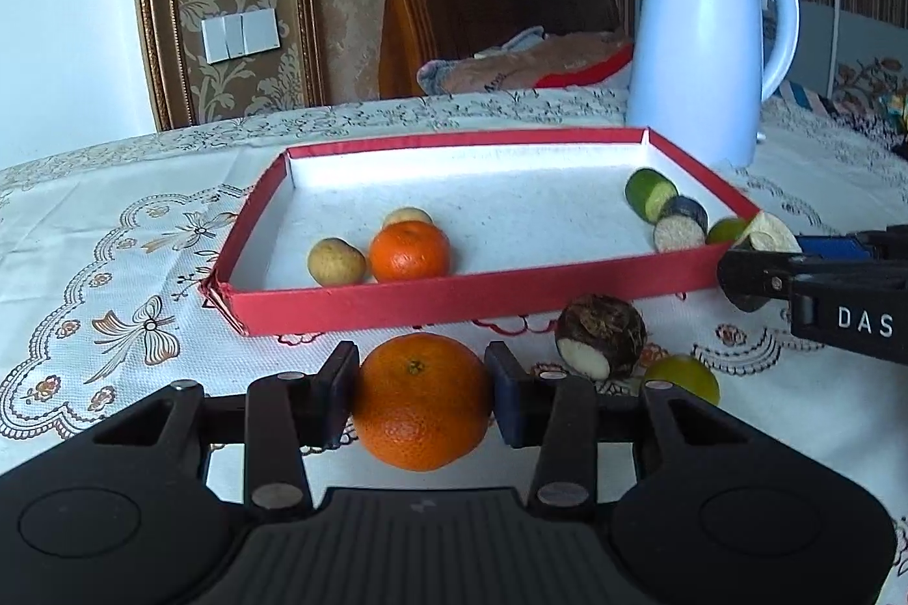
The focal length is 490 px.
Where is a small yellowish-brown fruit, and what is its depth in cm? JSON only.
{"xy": [333, 262], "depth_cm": 25.0}
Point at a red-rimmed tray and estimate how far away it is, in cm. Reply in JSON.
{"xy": [536, 218], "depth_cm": 32.7}
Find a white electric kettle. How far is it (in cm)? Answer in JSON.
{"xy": [698, 86], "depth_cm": 39.1}
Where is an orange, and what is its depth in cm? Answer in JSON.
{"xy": [424, 391], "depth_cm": 12.3}
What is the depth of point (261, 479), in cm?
6.4
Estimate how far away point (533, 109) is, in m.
0.587
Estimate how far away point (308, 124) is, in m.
0.566
